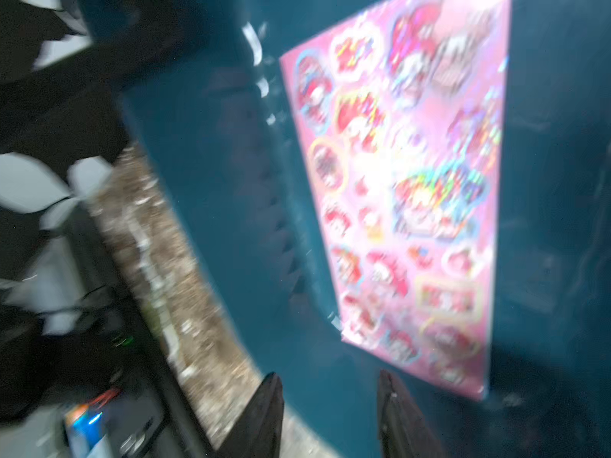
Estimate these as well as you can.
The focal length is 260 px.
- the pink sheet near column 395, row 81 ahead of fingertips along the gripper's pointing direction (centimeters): 5.6
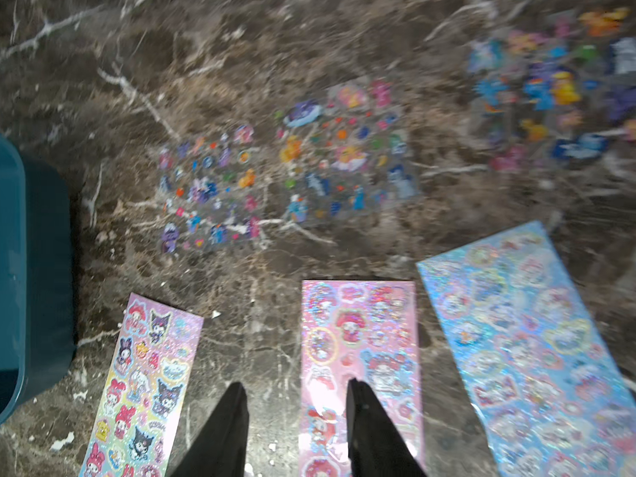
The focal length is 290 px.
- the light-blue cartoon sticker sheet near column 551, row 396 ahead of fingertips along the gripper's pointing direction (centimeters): 6.2
